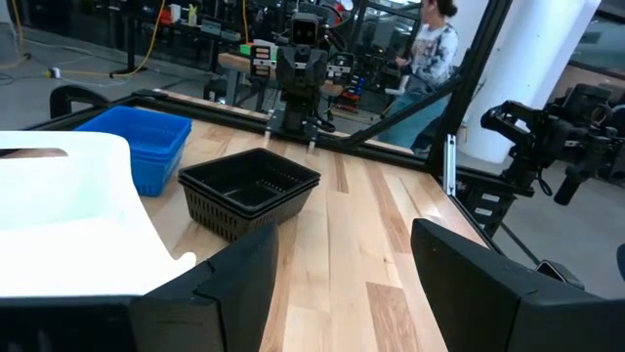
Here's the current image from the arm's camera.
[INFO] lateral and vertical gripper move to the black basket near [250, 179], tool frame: Left: 111 mm / down: 110 mm.
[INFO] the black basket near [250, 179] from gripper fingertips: 391 mm.
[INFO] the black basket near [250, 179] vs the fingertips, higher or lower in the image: Higher.
